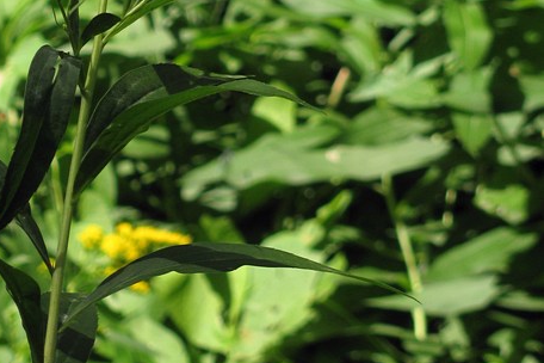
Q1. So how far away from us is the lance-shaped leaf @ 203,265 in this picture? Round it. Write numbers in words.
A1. Sixty-one centimetres.

